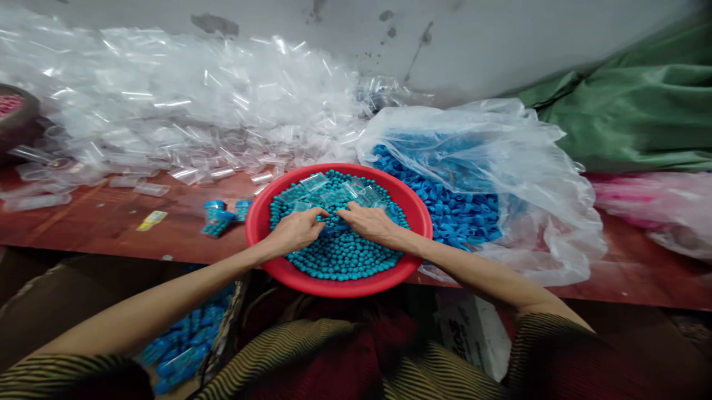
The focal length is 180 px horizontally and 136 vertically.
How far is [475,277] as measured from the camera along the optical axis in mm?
226

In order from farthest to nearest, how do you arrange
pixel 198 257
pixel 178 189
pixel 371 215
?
pixel 178 189 → pixel 198 257 → pixel 371 215

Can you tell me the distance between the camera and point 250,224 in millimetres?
289

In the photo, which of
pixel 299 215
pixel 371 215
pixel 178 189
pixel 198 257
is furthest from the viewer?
pixel 178 189

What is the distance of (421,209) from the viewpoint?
1.166 feet

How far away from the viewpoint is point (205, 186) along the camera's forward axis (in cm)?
44.0

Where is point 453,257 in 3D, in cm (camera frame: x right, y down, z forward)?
(14.2, 10.4, 24.2)

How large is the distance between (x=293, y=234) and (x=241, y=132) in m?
0.48

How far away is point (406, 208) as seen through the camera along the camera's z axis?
387 millimetres

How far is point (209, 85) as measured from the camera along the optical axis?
1.413 feet

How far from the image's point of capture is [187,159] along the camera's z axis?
0.43m

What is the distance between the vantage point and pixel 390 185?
0.40 meters

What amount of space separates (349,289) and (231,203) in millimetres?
371

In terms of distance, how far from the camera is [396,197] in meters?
0.40

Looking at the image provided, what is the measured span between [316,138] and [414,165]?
0.28m

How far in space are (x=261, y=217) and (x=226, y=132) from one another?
1.340ft

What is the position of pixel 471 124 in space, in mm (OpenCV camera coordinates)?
(286, -238, 414)

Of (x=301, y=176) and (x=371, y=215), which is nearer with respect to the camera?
(x=371, y=215)

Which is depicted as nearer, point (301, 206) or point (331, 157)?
point (301, 206)

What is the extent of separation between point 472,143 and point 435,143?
0.450ft

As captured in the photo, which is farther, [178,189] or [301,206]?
[178,189]

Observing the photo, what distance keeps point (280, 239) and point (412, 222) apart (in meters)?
0.26

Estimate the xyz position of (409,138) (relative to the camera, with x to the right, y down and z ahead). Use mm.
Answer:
(127, -177, 377)
